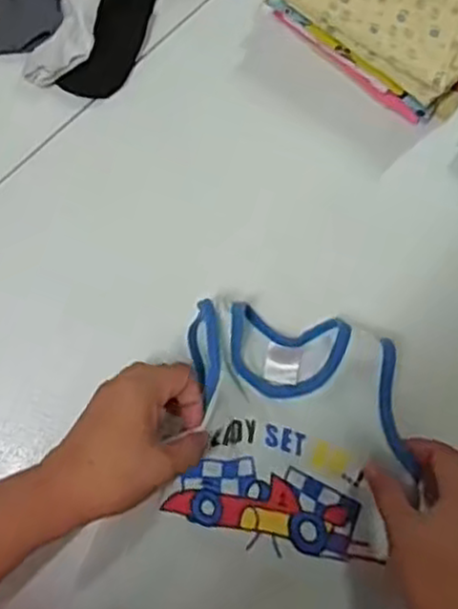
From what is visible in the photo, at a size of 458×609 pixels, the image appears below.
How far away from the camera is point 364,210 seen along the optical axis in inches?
24.45

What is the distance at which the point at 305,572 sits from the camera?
512mm

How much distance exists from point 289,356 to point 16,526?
0.815ft

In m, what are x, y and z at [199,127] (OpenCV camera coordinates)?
(-0.026, -0.159, 0.608)

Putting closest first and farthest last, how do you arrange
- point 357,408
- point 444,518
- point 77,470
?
point 77,470, point 444,518, point 357,408

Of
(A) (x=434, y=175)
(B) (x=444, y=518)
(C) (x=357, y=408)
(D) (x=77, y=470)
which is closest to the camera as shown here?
(D) (x=77, y=470)

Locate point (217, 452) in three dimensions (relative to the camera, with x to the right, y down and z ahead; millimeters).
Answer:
(-10, 104, 537)

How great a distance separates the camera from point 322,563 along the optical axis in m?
0.519

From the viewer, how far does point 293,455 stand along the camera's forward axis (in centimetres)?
54.8

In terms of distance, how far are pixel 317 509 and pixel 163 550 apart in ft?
0.378

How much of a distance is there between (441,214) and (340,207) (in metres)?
0.087

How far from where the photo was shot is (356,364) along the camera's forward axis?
54.7 centimetres

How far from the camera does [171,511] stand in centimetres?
52.5

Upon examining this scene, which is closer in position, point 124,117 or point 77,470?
point 77,470

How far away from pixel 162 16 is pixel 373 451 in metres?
0.405

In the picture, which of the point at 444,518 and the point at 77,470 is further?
the point at 444,518

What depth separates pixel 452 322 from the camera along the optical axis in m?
0.639

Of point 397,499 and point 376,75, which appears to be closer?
point 397,499

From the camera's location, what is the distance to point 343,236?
24.69 inches

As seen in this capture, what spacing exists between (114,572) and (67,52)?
0.400m

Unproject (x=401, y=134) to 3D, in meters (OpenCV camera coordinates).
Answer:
(0.148, -0.148, 0.602)

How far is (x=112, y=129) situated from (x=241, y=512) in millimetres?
323

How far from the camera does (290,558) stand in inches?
20.25
